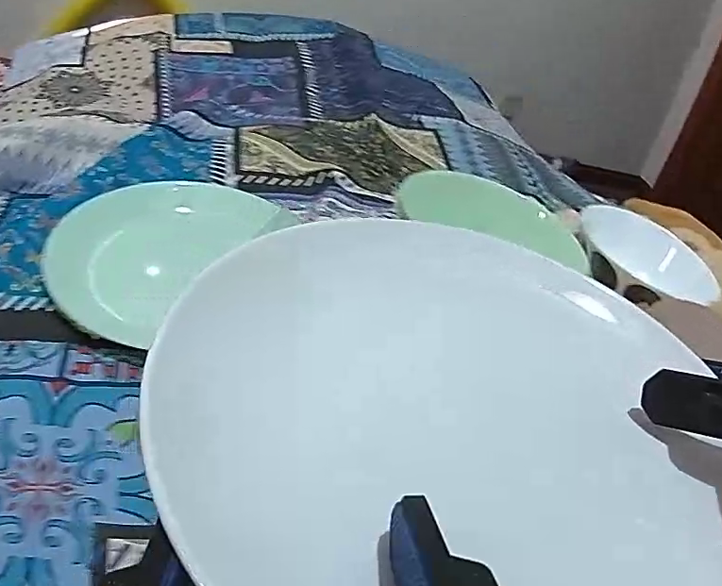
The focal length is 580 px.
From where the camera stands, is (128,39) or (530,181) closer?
(530,181)

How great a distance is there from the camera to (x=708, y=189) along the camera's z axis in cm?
202.5

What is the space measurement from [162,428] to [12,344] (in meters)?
0.23

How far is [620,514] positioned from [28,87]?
79.0cm

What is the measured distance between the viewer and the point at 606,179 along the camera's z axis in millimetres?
2346

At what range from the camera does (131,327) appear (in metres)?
0.31

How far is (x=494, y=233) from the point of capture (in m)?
0.45

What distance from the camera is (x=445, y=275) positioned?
19.1 centimetres

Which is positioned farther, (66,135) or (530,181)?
(530,181)

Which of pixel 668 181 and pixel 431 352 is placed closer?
pixel 431 352

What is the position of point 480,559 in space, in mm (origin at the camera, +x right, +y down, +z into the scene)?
(30, 62, 126)

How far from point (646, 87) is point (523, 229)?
210.0cm

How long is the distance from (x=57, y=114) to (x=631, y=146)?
232.0 centimetres

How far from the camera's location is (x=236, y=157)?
495mm

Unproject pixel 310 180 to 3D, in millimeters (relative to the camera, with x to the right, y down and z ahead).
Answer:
(-42, -95, 482)

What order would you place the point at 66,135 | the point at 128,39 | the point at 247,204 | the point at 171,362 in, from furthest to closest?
the point at 128,39 > the point at 66,135 > the point at 247,204 > the point at 171,362

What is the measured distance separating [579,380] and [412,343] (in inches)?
2.42

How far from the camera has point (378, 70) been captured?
0.77 meters

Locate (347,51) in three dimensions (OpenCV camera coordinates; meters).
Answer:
(-0.012, -0.352, 0.792)

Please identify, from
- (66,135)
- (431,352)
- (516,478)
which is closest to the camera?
(516,478)

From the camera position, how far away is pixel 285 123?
1.956 ft

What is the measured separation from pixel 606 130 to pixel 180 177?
7.077ft

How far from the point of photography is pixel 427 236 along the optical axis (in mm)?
197
